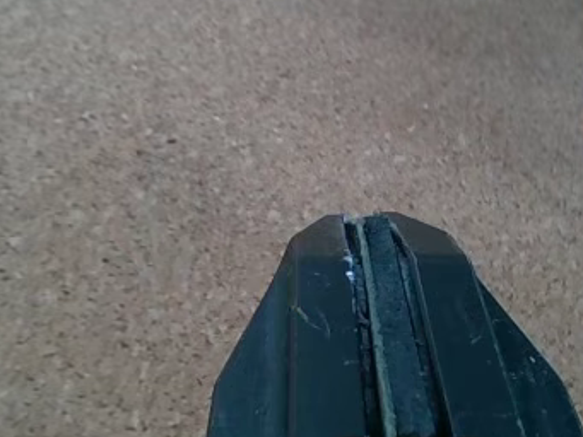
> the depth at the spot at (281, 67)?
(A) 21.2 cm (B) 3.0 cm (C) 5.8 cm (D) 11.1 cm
A
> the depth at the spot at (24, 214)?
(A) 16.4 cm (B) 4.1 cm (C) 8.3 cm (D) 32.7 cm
A
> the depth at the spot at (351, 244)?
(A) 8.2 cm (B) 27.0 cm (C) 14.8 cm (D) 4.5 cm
A
